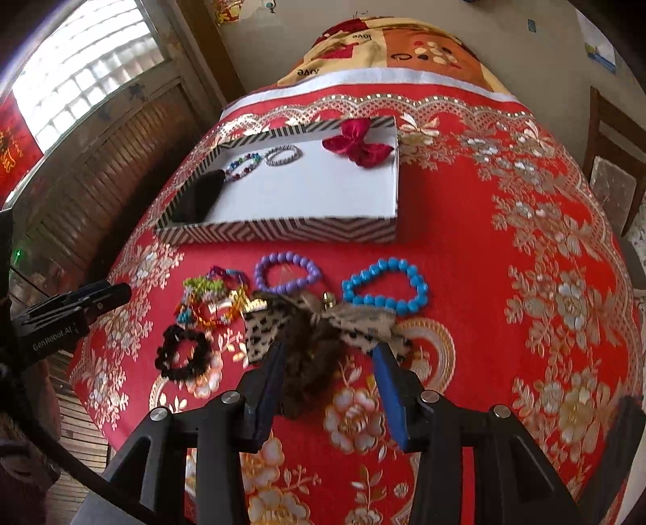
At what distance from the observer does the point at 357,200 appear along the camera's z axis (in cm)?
26.8

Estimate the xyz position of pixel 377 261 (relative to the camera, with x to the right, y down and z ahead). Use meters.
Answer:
(0.047, -0.023, 0.223)

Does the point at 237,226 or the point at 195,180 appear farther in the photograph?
the point at 195,180

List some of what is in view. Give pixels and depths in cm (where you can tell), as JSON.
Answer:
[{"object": "black bracelet", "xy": [185, 358]}, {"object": "striped-rim white tray", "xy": [282, 232], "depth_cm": 24.5}, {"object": "purple bracelet", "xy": [288, 271]}, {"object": "blue bracelet", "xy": [385, 286]}, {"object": "leopard-print bow", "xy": [319, 323], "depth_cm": 18.8}]

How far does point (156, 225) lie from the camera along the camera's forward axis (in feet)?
0.974

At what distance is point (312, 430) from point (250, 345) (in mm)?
89

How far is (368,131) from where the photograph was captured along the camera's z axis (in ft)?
1.070

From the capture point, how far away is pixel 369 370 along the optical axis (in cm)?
17.8

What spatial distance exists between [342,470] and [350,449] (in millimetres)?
18

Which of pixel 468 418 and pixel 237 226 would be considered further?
pixel 237 226

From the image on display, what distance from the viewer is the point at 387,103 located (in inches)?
13.87

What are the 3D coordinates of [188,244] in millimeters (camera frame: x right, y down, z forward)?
(-192, -60, 310)

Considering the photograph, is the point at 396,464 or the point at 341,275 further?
the point at 341,275

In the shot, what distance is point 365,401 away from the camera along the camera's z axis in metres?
0.167

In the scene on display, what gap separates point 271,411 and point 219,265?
23.0cm

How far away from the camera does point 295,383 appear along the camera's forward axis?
0.161 meters

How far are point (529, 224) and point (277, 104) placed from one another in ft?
1.695

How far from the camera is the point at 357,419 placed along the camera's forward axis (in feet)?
0.530
